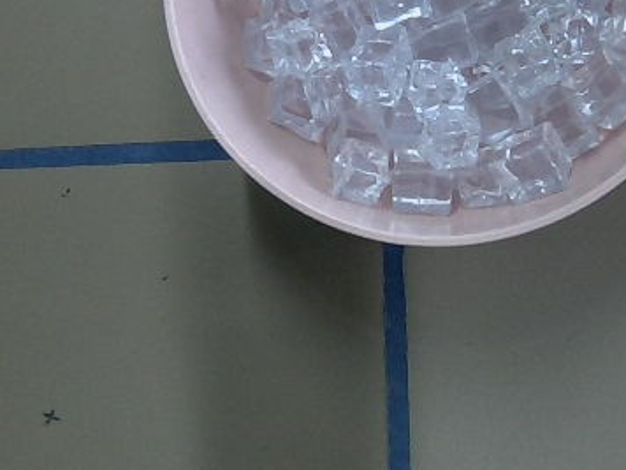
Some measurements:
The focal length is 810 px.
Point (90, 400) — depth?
40.5 centimetres
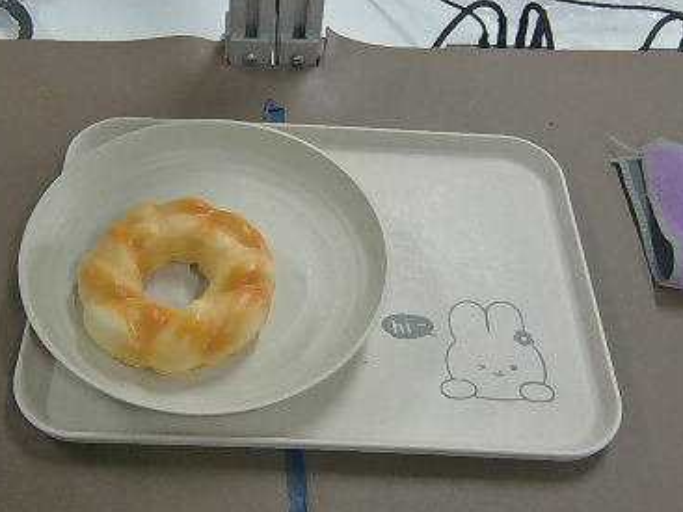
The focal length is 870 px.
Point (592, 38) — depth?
83.5 centimetres
